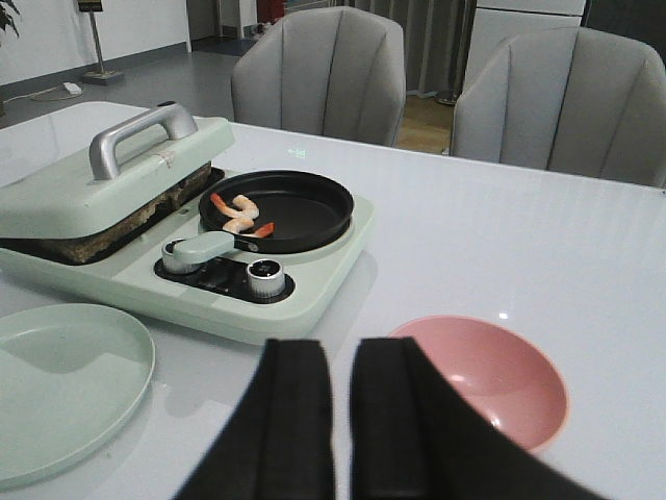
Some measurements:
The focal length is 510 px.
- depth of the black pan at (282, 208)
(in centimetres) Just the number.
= 58.5
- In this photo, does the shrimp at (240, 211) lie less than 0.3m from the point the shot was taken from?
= no
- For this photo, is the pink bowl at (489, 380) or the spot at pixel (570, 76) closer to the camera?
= pink bowl at (489, 380)
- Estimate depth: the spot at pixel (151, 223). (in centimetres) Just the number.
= 53.7
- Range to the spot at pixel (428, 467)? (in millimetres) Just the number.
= 72
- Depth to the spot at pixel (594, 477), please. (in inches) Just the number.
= 14.3
